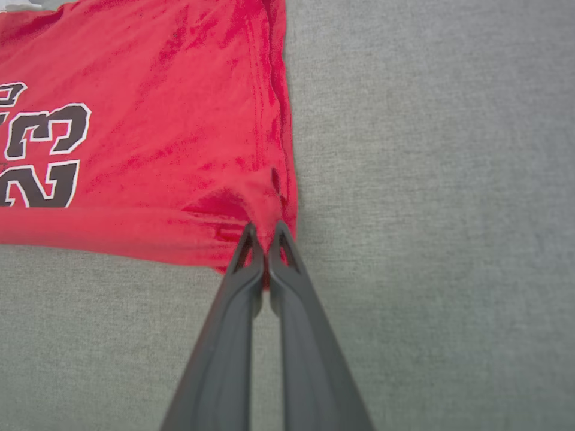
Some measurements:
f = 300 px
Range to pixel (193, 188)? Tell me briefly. Looks like 6.7 in.
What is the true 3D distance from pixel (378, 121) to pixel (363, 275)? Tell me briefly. The distance is about 3.3 in.
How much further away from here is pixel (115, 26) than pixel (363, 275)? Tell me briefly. By about 3.3 in.
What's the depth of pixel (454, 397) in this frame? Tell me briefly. It's roughly 5.2 in from the lens.
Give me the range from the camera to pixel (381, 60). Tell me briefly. Its depth is about 7.0 in.
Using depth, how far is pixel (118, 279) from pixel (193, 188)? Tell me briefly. approx 2.7 in
